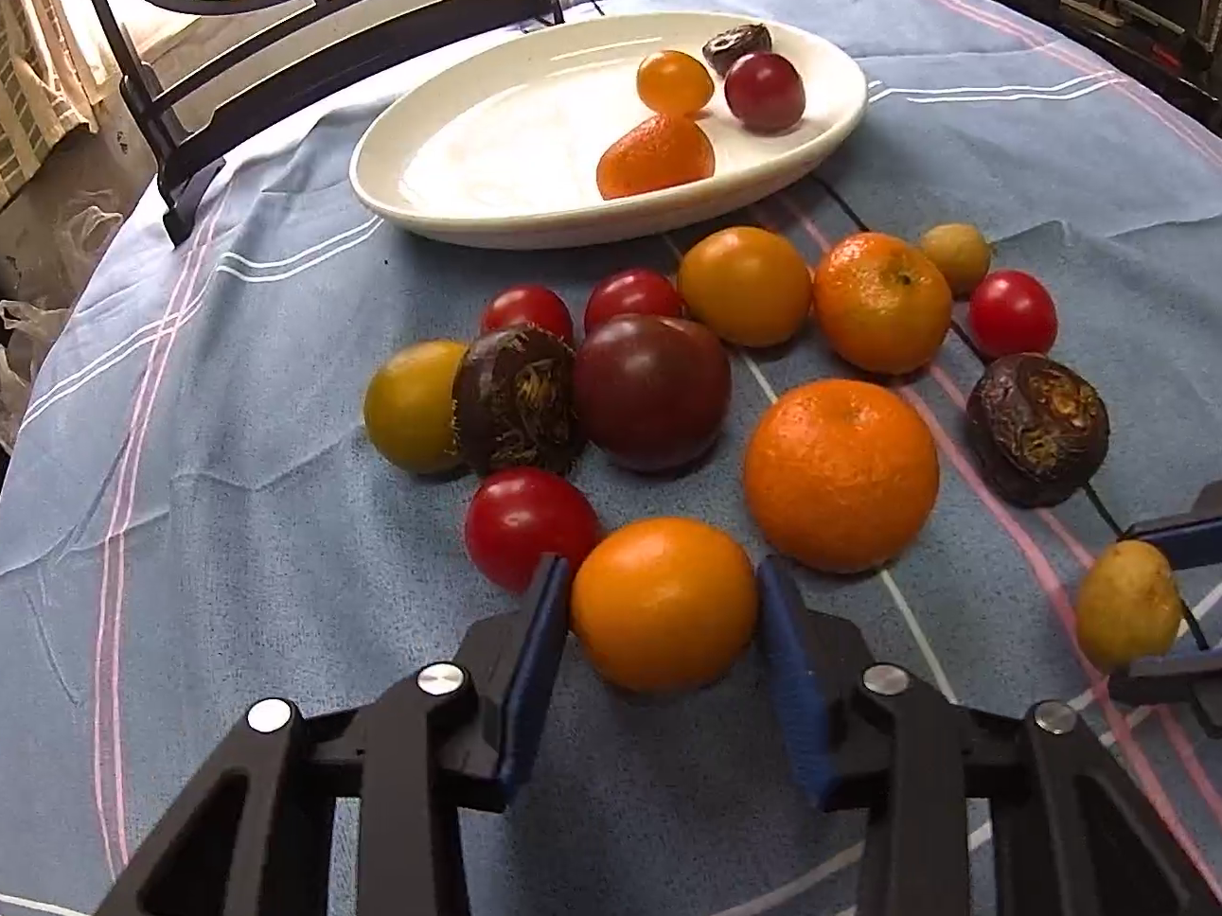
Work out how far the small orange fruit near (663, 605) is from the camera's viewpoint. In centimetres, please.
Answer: 10.2 centimetres
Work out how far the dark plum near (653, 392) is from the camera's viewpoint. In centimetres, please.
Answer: 13.7 centimetres
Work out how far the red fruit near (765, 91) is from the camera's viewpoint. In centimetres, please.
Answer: 22.9 centimetres
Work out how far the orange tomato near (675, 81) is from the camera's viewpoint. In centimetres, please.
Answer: 25.8 centimetres
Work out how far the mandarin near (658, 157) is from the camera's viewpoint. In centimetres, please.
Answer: 18.4 centimetres
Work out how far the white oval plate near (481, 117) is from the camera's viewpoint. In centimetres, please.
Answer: 29.7 centimetres
